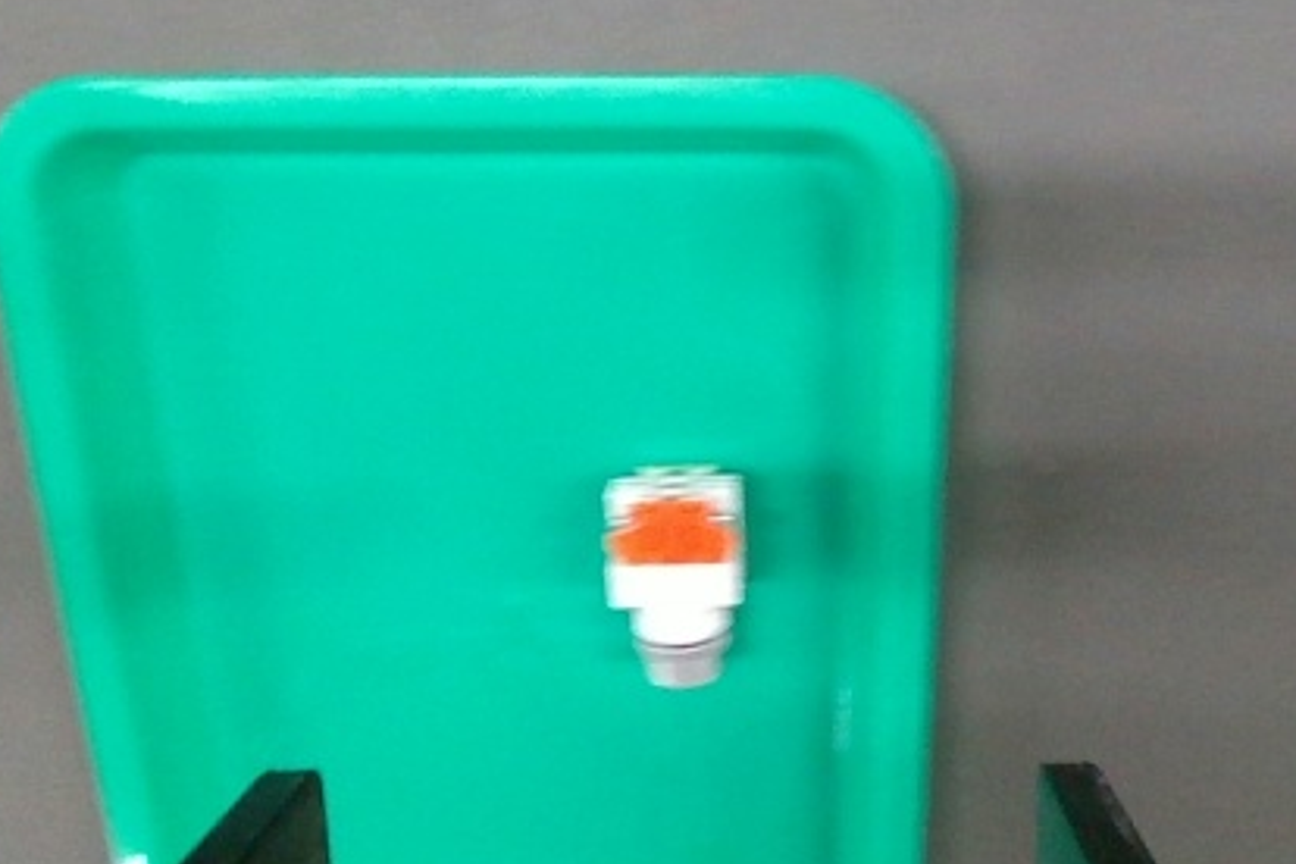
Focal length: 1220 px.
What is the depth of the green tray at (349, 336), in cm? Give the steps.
True span ≈ 26.2 cm
Edges: (54, 569), (934, 569)
Apparent span = 934 - 54 = 880 px
Distance = focal length * true span / apparent span = 1220 * 26.2 / 880 = 36.3 cm
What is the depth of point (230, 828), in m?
0.13
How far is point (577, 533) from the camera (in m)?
0.38
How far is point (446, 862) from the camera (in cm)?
42.4
